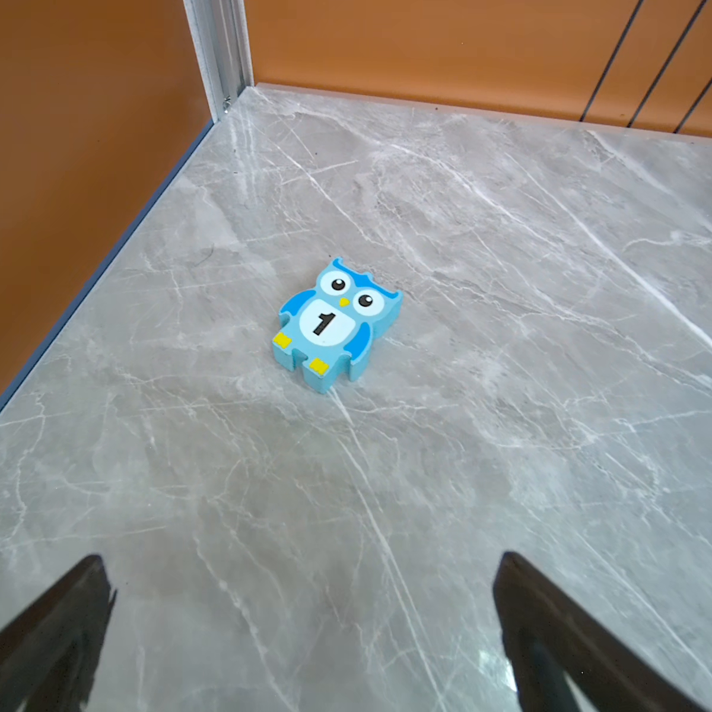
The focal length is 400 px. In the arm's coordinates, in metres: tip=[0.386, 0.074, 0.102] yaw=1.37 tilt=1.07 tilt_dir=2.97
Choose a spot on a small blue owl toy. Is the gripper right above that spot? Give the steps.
Small blue owl toy: at (341, 315)
Spot straight below the gripper: (312, 602)
Offset right in the image ≈ 0.018 m
Offset up in the image ≈ 0.125 m
Image right, in the arm's axes = (cos(yaw), sin(yaw)) = (cos(1.37), sin(1.37)) = (0.199, 0.980)
Image up, in the arm's axes = (-sin(yaw), cos(yaw)) = (-0.980, 0.199)
Move = offset right · image right + offset up · image up = 0.018 · (0.199, 0.980) + 0.125 · (-0.980, 0.199) = (-0.119, 0.043) m
New position = tip + move = (0.386, 0.074) + (-0.119, 0.043) = (0.267, 0.117) m
Distance to move = √((-0.119)² + 0.043²) = 0.127 m
Lined up (within 0.02 m)? 0.127 ≥ 0.02, so no
